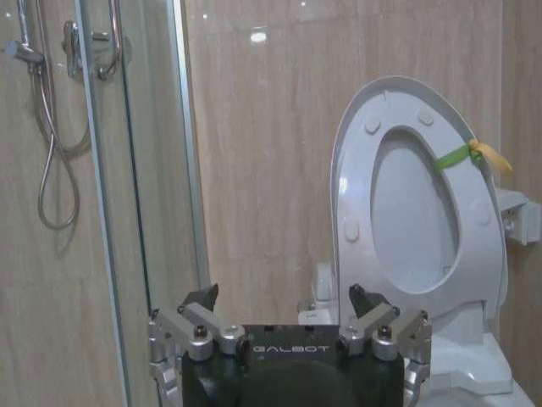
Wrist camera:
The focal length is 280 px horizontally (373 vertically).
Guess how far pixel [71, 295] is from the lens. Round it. Maybe 1.01 m.
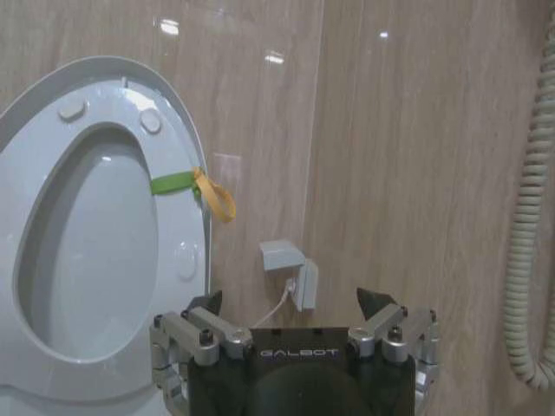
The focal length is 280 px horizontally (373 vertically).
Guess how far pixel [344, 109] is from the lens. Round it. Maybe 0.70 m.
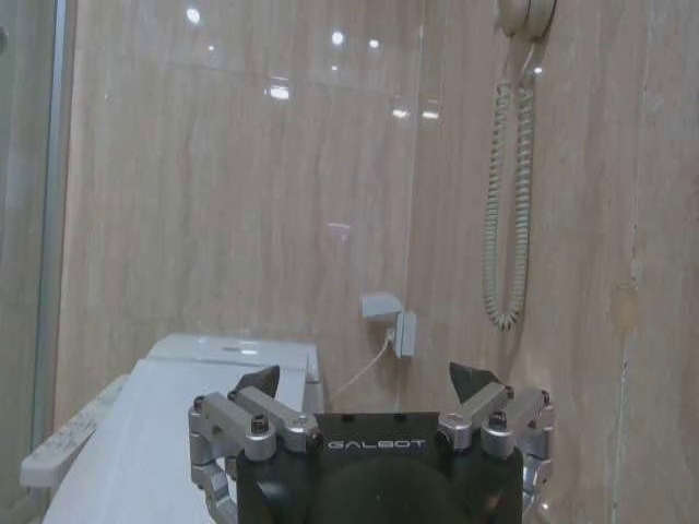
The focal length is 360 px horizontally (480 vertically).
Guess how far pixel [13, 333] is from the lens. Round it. Maybe 0.94 m.
